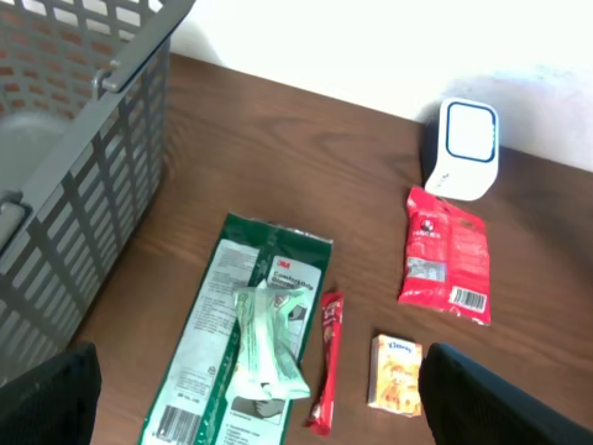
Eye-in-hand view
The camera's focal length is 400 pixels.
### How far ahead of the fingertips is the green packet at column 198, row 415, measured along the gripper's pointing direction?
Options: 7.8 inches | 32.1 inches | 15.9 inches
7.8 inches

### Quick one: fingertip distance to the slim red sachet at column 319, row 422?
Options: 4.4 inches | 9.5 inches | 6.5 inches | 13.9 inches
13.9 inches

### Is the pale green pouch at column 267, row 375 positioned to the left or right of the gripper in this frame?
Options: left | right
right

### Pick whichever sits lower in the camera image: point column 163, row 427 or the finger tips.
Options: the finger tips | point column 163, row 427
point column 163, row 427

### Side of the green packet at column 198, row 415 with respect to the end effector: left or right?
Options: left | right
left

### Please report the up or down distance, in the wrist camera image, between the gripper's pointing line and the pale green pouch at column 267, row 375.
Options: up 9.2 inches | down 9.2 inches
down 9.2 inches

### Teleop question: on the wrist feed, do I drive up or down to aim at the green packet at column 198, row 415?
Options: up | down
down

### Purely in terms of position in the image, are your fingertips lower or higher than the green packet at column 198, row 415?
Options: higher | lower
higher

